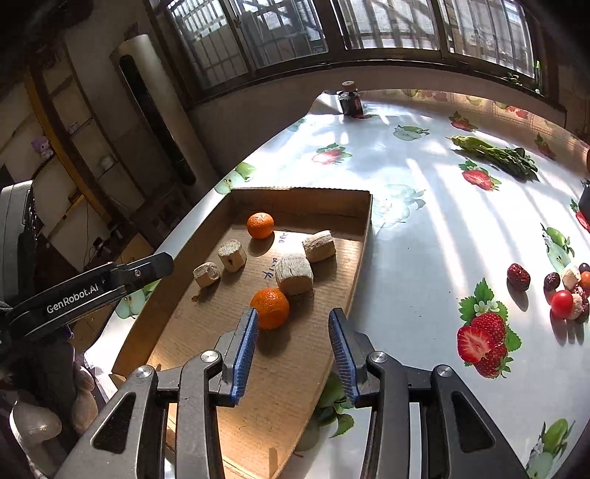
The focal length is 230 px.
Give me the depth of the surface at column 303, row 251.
0.25 m
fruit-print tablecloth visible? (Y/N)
Y
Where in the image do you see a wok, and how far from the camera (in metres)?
not in frame
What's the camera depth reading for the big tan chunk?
0.20 m
